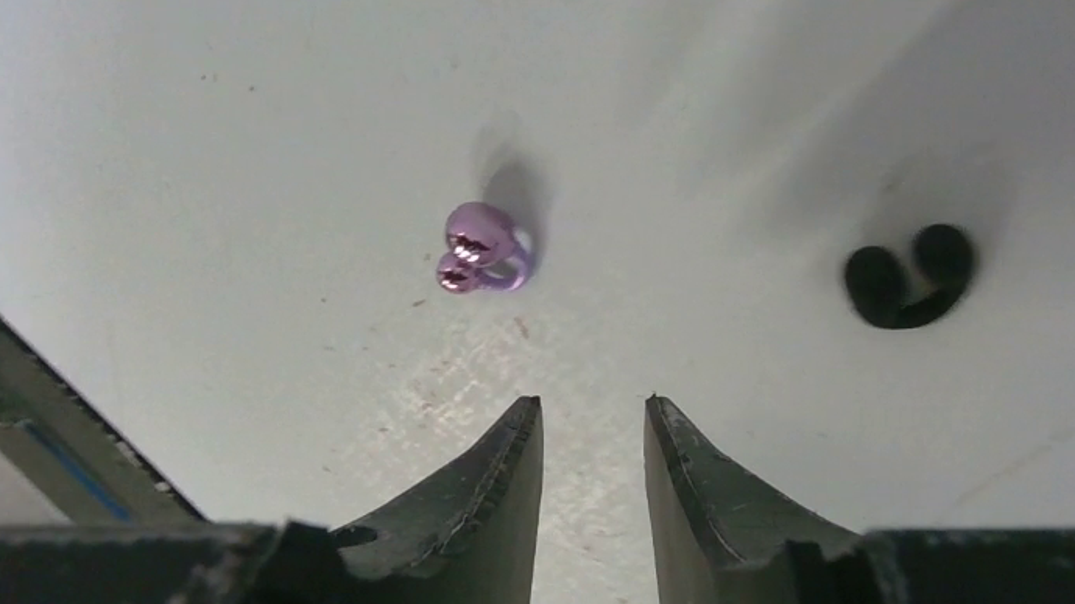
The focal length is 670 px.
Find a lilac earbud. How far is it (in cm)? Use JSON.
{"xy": [486, 260], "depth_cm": 18.2}
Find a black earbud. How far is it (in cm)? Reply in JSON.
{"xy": [941, 246], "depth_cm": 13.9}
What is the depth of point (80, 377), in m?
0.333
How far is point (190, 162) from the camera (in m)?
0.230
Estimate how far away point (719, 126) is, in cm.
15.3
